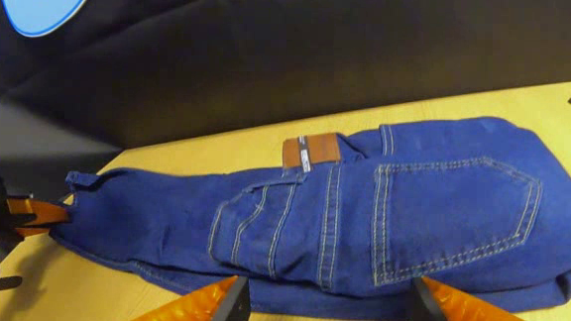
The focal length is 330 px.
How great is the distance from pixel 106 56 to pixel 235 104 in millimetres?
259

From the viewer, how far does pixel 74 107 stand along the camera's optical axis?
584 millimetres

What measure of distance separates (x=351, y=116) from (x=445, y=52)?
0.180 meters

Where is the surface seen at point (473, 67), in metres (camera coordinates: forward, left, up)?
(0.381, -0.267, 0.151)

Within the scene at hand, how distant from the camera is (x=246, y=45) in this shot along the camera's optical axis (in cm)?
42.8

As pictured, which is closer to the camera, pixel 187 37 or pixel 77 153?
pixel 187 37

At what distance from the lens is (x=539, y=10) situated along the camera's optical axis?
0.282 metres

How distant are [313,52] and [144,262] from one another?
367mm

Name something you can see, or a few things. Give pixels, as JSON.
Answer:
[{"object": "waist", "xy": [311, 151]}, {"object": "back pocket", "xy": [451, 217]}]

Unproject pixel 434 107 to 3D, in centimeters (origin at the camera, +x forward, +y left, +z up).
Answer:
(41.9, -21.5, 8.7)

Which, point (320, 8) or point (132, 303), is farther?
point (320, 8)

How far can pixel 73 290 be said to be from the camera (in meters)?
0.304

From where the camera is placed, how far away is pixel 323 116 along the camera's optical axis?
505 millimetres

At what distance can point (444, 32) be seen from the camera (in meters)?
0.353

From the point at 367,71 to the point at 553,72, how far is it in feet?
0.989

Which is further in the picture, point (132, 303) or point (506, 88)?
point (506, 88)

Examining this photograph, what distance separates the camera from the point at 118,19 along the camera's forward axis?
16.25 inches

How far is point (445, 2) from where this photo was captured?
0.323 m
